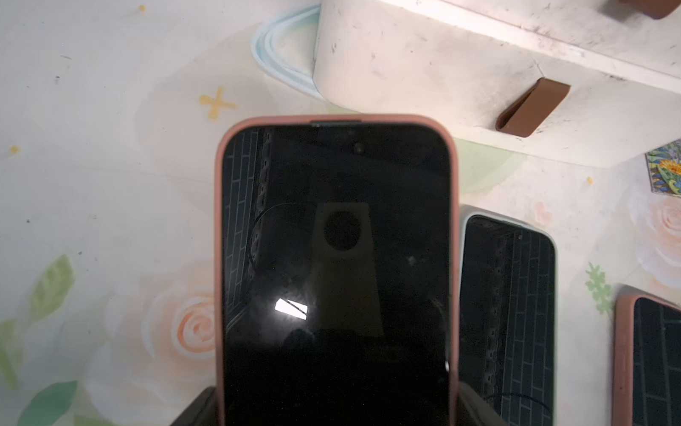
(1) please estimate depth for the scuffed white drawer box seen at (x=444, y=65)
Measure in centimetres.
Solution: About 16.5 centimetres
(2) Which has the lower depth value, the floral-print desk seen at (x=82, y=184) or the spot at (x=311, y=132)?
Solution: The spot at (x=311, y=132)
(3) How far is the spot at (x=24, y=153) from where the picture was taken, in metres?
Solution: About 0.158 metres
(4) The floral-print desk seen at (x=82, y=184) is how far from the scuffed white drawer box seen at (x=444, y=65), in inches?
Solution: About 8.4 inches
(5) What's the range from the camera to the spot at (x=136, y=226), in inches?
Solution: About 6.3 inches
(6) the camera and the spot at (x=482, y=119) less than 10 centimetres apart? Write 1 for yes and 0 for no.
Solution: 0
